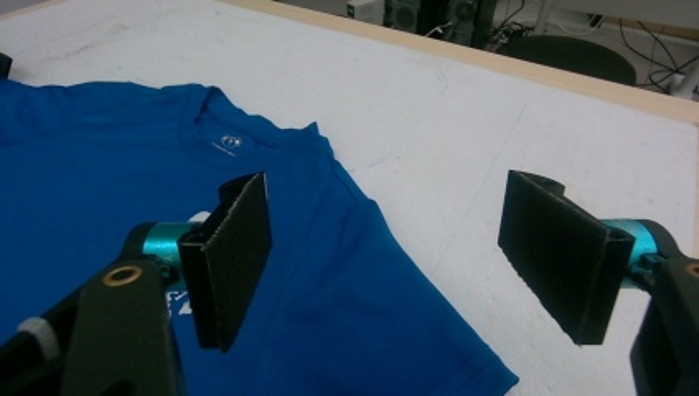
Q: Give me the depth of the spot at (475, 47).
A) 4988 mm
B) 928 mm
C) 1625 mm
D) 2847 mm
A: C) 1625 mm
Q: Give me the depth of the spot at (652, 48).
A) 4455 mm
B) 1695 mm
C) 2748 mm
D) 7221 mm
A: B) 1695 mm
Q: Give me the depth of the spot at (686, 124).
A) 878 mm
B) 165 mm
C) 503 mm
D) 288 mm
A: D) 288 mm
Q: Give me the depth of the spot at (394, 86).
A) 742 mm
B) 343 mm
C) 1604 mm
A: B) 343 mm
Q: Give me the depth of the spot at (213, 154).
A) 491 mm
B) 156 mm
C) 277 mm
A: C) 277 mm
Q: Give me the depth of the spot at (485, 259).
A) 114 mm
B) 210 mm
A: B) 210 mm
